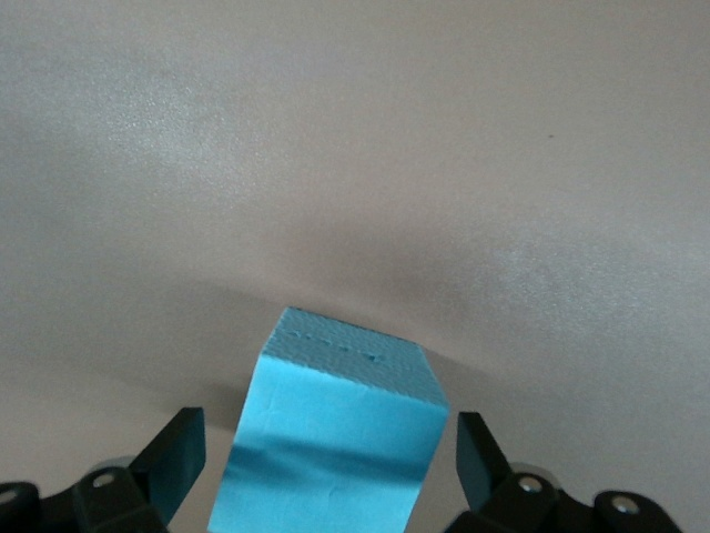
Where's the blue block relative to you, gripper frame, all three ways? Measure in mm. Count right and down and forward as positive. 7, -24, -36
